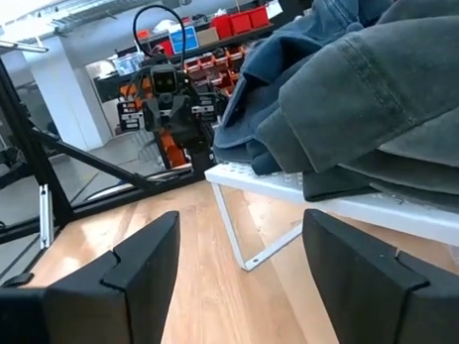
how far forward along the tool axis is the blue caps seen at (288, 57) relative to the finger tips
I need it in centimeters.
20.4 centimeters.
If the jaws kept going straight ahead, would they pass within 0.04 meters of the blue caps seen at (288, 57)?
No.
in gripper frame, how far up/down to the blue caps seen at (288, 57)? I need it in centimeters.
4.9 centimeters up.
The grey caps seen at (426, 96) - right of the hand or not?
Yes.
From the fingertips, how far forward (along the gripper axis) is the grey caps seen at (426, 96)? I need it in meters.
0.065 meters.
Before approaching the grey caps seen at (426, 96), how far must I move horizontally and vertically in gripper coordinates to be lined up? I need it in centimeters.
9.8 centimeters right, then 3.4 centimeters up.
